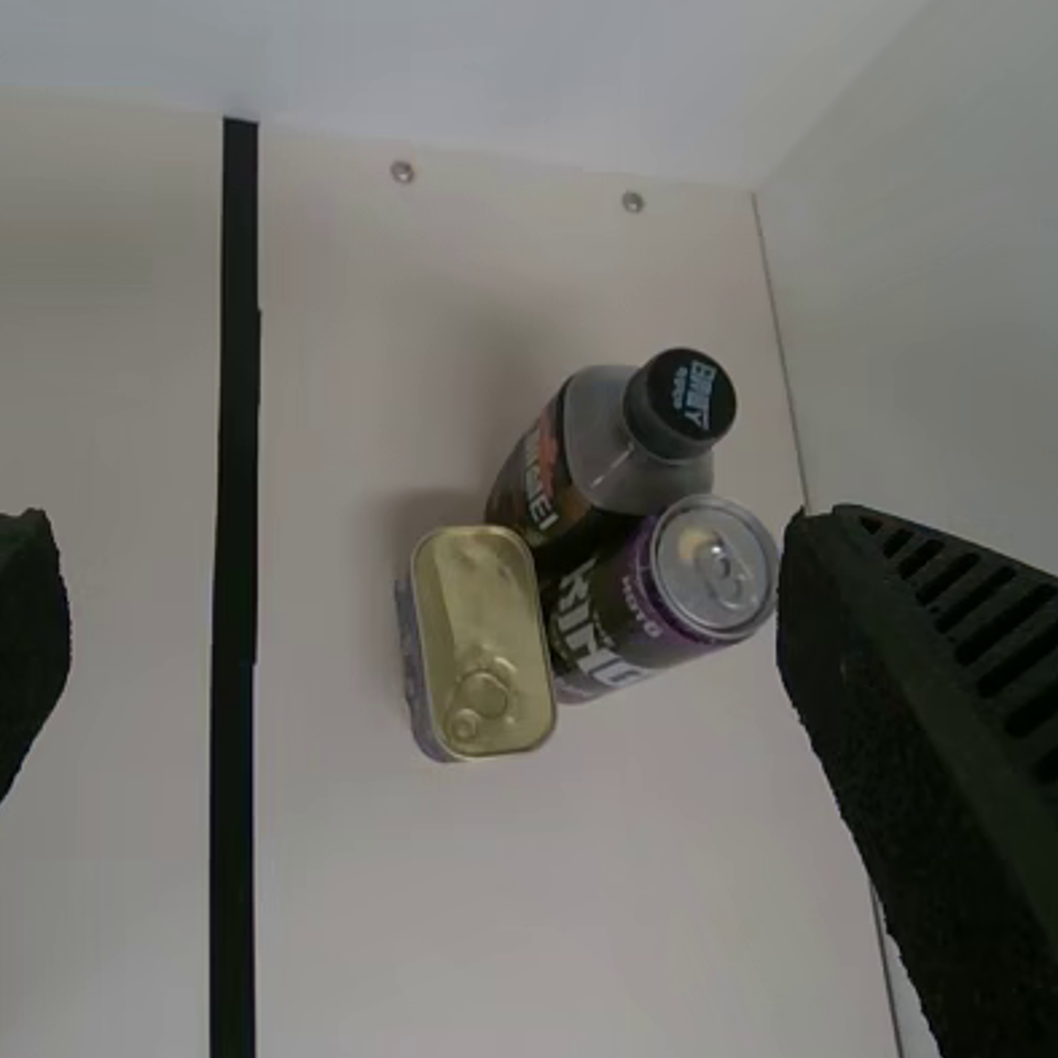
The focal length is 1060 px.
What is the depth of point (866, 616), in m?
0.09
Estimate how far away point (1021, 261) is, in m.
0.45
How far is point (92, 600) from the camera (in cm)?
45.8
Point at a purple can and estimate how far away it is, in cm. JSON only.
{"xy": [686, 592], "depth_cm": 37.9}
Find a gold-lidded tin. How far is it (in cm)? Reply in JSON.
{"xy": [476, 659], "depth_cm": 45.1}
